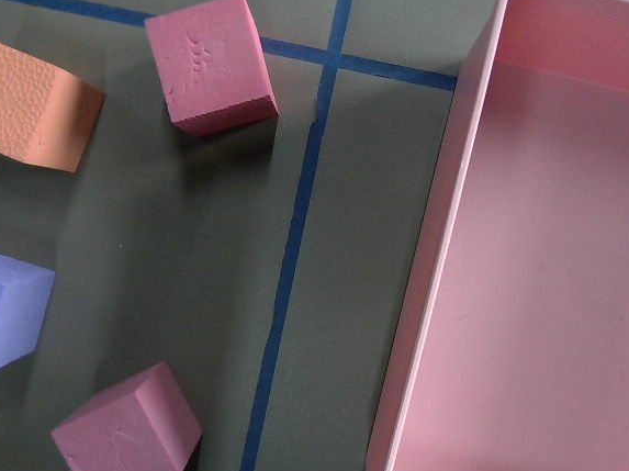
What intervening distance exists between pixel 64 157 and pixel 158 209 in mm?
68

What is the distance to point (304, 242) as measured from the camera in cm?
36.0

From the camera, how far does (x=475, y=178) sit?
1.159 feet

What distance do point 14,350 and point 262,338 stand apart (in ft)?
0.542

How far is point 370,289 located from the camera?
1.182ft

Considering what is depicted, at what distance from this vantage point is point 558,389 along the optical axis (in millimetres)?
359

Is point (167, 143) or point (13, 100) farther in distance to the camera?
point (167, 143)

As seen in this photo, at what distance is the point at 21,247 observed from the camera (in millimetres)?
365

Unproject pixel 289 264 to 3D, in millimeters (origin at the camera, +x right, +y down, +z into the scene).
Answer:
(-18, 20, 361)

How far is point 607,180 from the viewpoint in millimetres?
351

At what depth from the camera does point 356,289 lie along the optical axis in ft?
1.183

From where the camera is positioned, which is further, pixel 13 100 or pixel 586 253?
pixel 586 253

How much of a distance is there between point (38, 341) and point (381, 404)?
25.0cm

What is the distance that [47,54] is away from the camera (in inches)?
14.07

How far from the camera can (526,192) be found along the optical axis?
35.3cm

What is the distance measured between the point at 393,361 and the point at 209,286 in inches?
5.48

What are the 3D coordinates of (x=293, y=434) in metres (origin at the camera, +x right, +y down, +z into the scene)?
(-0.015, 0.144, 0.367)

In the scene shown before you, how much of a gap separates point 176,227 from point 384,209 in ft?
0.487

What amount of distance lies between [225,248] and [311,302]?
0.072 metres

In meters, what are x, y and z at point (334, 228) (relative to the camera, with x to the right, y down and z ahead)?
(0.014, -0.005, 0.359)

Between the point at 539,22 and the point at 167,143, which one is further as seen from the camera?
the point at 167,143
